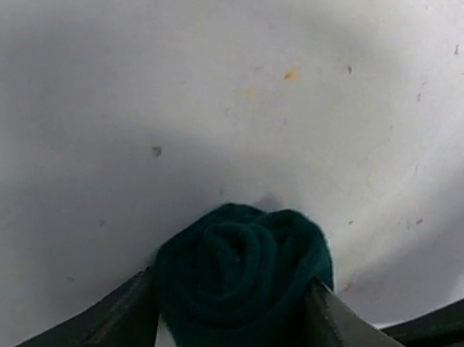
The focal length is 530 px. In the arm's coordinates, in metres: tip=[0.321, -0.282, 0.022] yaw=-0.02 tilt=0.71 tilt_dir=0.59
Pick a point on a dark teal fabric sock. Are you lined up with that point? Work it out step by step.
Dark teal fabric sock: pixel (234, 274)
Where the gripper would land, going straight down: (224, 283)
Offset right in the picture: about 0.000 m
Offset up in the picture: about 0.006 m
Picture right, in the arm's axes = (cos(yaw), sin(yaw)) = (cos(-0.02), sin(-0.02)) = (1.000, -0.020)
Picture up, in the arm's axes = (-sin(yaw), cos(yaw)) = (0.020, 1.000)
Move = offset right * picture right + offset up * picture up = 0.000 * (1.000, -0.020) + 0.006 * (0.020, 1.000) = (0.000, 0.006) m
Target = tip + move = (0.321, -0.282) + (0.000, 0.006) = (0.321, -0.276) m
Distance to move = sqrt(0.000^2 + 0.006^2) = 0.006 m
Lined up (within 0.02 m)? 0.006 < 0.02, so yes
